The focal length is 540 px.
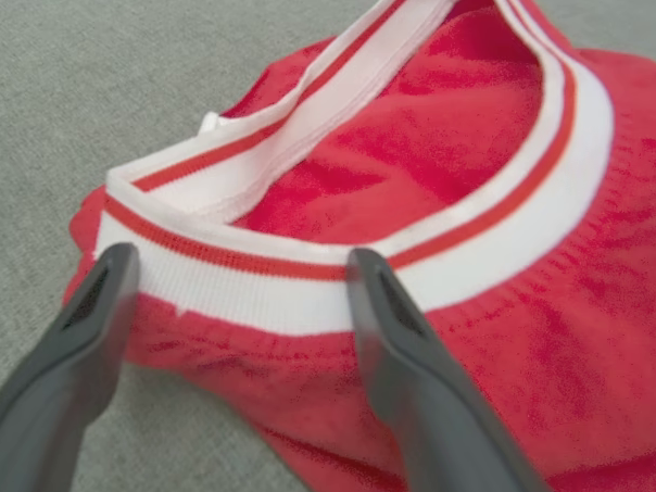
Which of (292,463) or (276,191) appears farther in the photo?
(276,191)

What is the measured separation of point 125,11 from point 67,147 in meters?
0.102

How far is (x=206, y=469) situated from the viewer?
0.381ft

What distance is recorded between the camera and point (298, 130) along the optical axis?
0.557 feet

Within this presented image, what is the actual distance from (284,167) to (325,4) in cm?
14.2

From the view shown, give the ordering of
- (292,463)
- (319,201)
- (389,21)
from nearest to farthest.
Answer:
(292,463) → (319,201) → (389,21)

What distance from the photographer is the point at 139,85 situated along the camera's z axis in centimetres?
20.4

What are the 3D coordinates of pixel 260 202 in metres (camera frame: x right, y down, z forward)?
(-0.020, -0.013, 0.153)

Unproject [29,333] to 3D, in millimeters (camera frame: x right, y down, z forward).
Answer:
(-79, 23, 132)

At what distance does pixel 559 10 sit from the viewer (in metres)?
0.306

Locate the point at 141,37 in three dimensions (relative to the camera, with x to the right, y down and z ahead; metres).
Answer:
(-0.083, -0.094, 0.228)

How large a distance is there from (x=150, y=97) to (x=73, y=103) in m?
0.030

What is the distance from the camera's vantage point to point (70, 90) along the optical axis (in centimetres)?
19.7

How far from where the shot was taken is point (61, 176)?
0.550 feet

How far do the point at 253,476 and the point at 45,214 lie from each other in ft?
0.335

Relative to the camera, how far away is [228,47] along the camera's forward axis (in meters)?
0.229

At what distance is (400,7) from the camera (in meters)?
0.199

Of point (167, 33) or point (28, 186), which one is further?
point (167, 33)

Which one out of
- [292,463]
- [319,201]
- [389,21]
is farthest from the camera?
[389,21]

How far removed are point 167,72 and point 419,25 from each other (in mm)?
100

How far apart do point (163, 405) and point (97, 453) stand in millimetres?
18

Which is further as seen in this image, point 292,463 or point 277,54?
point 277,54

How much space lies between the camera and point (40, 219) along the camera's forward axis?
0.511 ft
